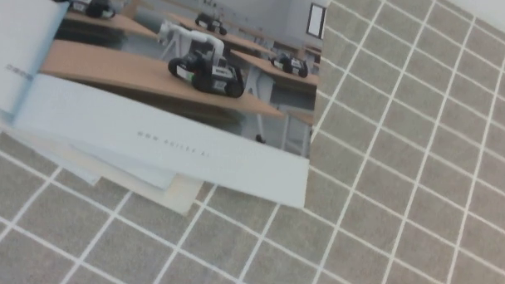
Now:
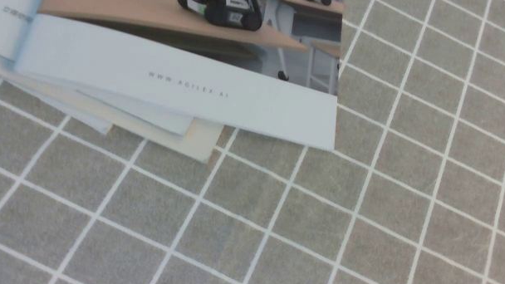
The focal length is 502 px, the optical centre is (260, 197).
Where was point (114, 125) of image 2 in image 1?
[102, 177]
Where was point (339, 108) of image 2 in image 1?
[310, 170]
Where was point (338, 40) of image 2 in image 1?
[312, 109]
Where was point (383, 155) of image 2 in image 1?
[348, 215]
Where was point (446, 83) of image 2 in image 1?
[408, 151]
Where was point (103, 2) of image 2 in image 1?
[100, 66]
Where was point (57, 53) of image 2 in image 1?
[55, 111]
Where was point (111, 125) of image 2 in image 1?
[100, 177]
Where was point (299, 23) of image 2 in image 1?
[277, 93]
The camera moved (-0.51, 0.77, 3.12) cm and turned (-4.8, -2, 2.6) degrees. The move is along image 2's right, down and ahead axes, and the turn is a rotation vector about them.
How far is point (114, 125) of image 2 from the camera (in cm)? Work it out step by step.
Match in image 1: (102, 177)
Lens distortion: small
With the camera's turn undone = (102, 177) rotated by (4.8, 2, -2.6) degrees = (118, 142)
Shift in y = 142 - 125 = 17 px
Pixels from centre = 142 - 197 = -55 px
Depth = (focal length * move down - pixels from centre * move ahead) / shift = (502 * 0.77 - (-55) * 3.12) / 17 = (386.54 - (-171.6)) / 17 = 558.14 / 17 = 32.8 cm
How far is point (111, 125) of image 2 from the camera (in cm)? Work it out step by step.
Match in image 1: (100, 177)
Lens distortion: small
With the camera's turn undone = (100, 177) rotated by (4.8, 2, -2.6) degrees = (116, 142)
Shift in y = 142 - 125 = 17 px
Pixels from centre = 142 - 197 = -55 px
Depth = (focal length * move down - pixels from centre * move ahead) / shift = (502 * 0.77 - (-55) * 3.12) / 17 = (386.54 - (-171.6)) / 17 = 558.14 / 17 = 32.8 cm
